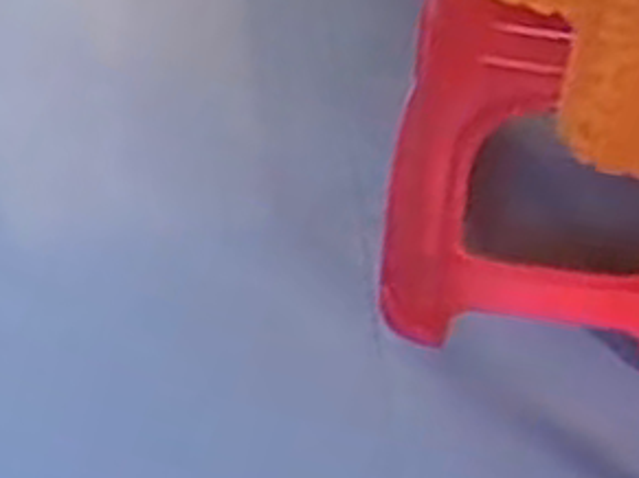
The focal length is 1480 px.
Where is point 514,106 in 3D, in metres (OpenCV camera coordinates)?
(0.190, -0.129, 1.426)

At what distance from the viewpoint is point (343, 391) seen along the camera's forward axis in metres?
2.370

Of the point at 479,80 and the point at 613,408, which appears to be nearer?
the point at 479,80

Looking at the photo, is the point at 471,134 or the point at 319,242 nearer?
the point at 471,134

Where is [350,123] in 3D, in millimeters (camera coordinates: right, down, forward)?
(45, -167, 2137)

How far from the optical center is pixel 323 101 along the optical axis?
2150mm

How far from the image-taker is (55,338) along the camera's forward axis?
2338 mm

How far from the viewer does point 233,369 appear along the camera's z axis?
2.360 meters

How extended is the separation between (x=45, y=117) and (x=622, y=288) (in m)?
1.052

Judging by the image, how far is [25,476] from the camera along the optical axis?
239.8 cm

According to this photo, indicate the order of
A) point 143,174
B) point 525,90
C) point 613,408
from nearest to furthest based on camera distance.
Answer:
point 525,90
point 613,408
point 143,174

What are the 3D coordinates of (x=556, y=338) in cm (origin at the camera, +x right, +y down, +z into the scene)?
(25.8, 10.9, 159.8)

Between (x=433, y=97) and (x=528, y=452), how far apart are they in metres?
0.414

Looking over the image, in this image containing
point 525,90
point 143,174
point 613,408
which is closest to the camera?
point 525,90

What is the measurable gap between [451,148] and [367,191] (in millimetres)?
690

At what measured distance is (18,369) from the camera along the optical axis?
7.713ft

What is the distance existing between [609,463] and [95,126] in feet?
3.318

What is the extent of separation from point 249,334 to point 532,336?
2.617 feet

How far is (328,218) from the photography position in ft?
7.299

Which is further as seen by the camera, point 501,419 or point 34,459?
point 34,459

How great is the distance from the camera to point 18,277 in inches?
90.83

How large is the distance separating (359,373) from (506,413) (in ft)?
2.493

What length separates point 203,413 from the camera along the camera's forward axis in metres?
2.391
